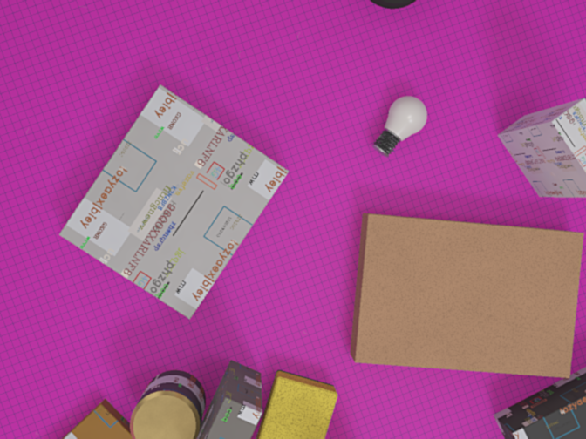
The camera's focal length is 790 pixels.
<question>does the camera sit more than 24 inches from the bulb at (400,124)
A. Yes
B. No</question>
<answer>A. Yes</answer>
<question>So which is further, point (458,54) or the box at (566,151)?
A. the box at (566,151)
B. point (458,54)</question>
<answer>B. point (458,54)</answer>
<question>How far is the box at (566,151) to the bulb at (400,124)?
A. 4 inches
B. 8 inches</question>
<answer>B. 8 inches</answer>
<question>Quick check: how far is point (238,435) from point (458,54)?
A. 20 inches
B. 31 inches
C. 13 inches</question>
<answer>A. 20 inches</answer>
<question>Find the distance between point (298,331) and the camera.
A. 24 inches
B. 38 inches
C. 59 inches
D. 93 inches</question>
<answer>B. 38 inches</answer>
<question>Which is the far one, point (238,435) or point (370,232)?
A. point (370,232)
B. point (238,435)</question>
<answer>A. point (370,232)</answer>
<question>Distance between point (358,1) and point (302,406) please
A. 19 inches
B. 13 inches</question>
<answer>A. 19 inches</answer>
<question>Guess how far point (302,406) is from the lens.
A. 36 inches
B. 52 inches
C. 74 inches
D. 26 inches</question>
<answer>A. 36 inches</answer>
